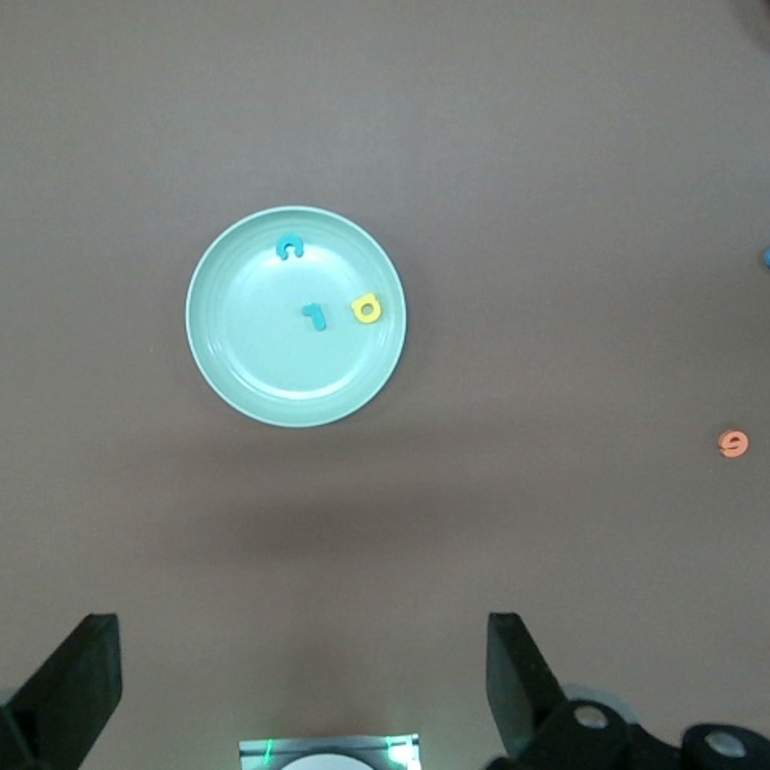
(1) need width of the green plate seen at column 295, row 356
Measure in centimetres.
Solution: 19.7cm
